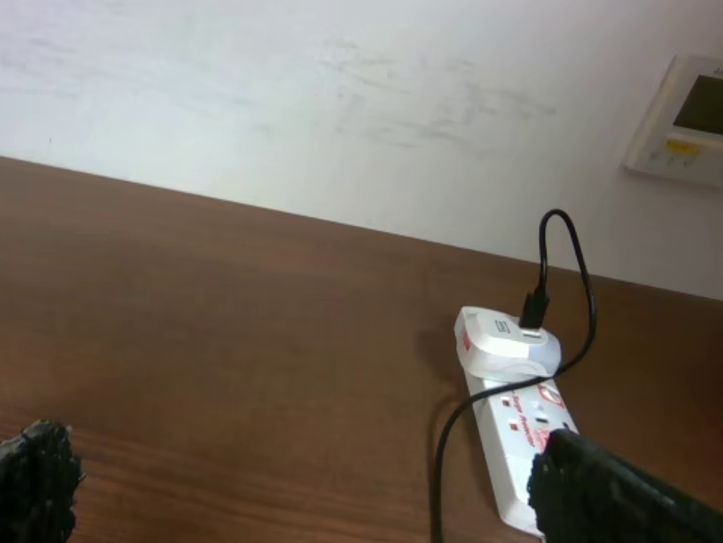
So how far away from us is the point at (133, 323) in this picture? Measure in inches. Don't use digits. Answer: Fifteen inches
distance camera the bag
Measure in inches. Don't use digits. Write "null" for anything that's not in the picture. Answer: null
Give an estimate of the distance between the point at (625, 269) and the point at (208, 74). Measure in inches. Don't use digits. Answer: Twenty-two inches
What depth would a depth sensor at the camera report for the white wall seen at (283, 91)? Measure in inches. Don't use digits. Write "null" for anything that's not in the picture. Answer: Twenty-two inches
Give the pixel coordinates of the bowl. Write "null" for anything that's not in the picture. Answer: null
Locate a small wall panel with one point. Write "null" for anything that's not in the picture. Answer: (716, 116)
